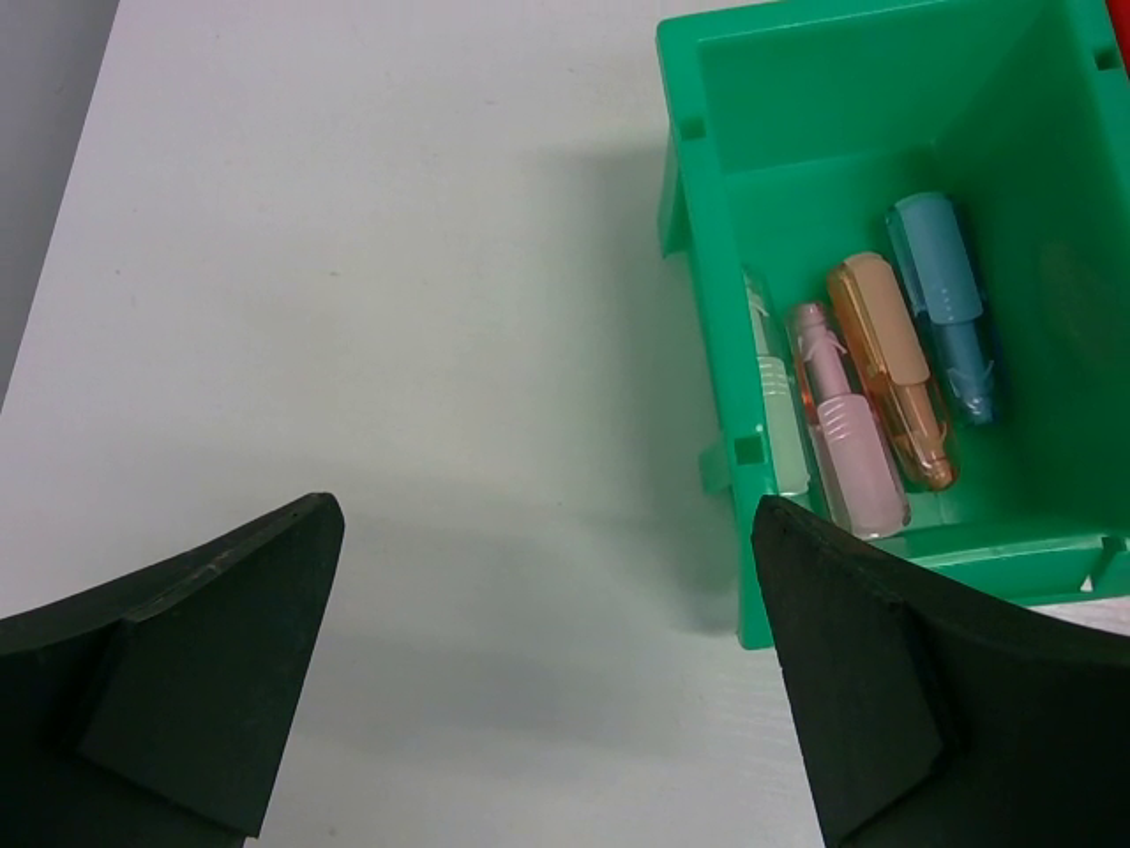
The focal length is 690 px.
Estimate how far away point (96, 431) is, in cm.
26.6
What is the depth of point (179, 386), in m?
0.267
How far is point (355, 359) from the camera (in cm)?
26.4
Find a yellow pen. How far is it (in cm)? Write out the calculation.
Pixel: (876, 325)
Edges: (850, 258), (938, 490)
Span in the image = √((938 - 850)² + (490 - 258)²) = 248 px
Actual span ≈ 8.4 cm
Depth = focal length · actual span / span in the image = 690 · 8.4 / 248 = 23.4 cm
